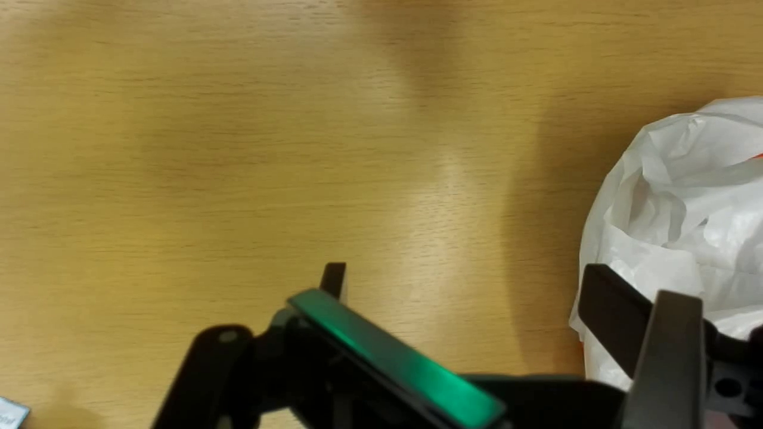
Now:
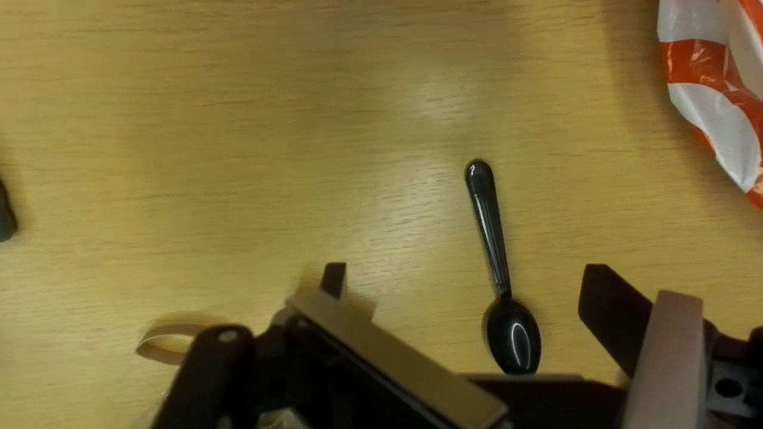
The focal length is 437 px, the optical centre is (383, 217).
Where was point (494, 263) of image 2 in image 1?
out of view
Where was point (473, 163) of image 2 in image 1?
out of view
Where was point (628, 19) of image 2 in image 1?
hidden
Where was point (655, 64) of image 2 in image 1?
hidden
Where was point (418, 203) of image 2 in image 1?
out of view
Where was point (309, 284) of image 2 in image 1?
out of view
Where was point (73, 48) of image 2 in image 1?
hidden
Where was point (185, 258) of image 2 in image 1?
out of view
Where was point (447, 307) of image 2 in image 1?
out of view
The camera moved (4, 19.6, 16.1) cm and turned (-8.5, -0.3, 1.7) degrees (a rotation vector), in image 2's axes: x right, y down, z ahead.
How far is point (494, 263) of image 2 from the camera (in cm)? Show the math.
Match in image 1: out of view, so can't triangulate
Depth by eye ≈ 28.0 cm
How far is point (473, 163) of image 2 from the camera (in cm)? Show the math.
Match in image 1: out of view, so can't triangulate
Depth by eye ≈ 26.3 cm
